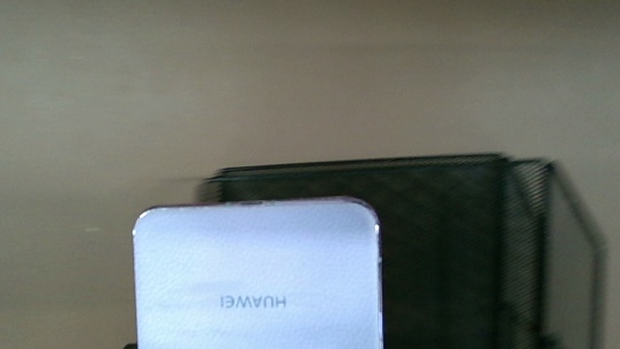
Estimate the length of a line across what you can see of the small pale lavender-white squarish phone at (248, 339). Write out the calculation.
True size ~ 7.8 cm
Edge pixels: (138, 344), (381, 335)
Size in the image = sqrt((381 - 138)**2 + (344 - 335)**2) = 243 px
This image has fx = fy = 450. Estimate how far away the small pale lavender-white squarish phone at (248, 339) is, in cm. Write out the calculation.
Distance from the camera = focal length * true size / size in the image = 450 * 7.8 / 243 = 14.4 cm
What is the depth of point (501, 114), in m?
0.375
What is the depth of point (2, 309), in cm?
37.8
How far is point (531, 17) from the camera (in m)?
0.365
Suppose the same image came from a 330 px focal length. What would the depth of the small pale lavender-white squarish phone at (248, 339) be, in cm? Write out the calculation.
Distance from the camera = focal length * true size / size in the image = 330 * 7.8 / 243 = 10.6 cm
